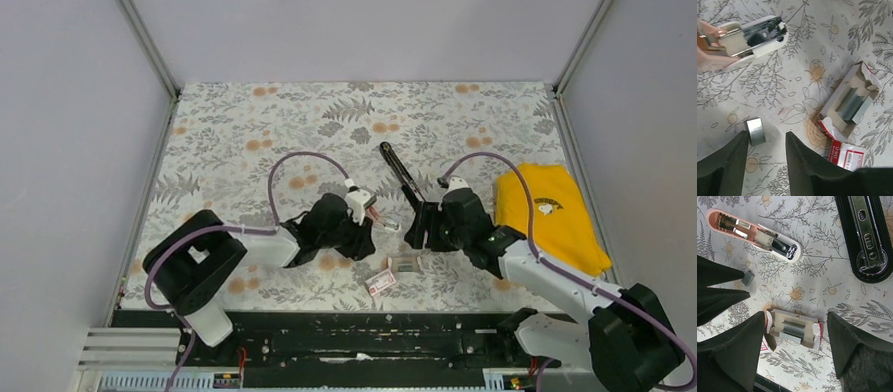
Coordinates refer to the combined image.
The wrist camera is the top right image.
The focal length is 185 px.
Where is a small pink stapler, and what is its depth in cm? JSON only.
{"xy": [717, 38], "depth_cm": 12.0}
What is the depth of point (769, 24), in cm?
14.3
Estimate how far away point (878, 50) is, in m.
0.202
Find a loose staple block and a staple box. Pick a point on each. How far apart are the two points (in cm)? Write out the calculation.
Loose staple block: pixel (756, 131), depth: about 15.2 cm
Staple box: pixel (852, 102), depth: about 18.5 cm
Offset in the image plane: about 9.8 cm
Depth offset = 18.5 - 15.2 = 3.3 cm
Straight-line distance = sqrt(offset in the image plane^2 + depth offset^2) = sqrt(9.8^2 + 3.3^2) = 10.3 cm
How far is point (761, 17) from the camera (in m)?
0.155
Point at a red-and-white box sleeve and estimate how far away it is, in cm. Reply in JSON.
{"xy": [849, 154], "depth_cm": 16.6}
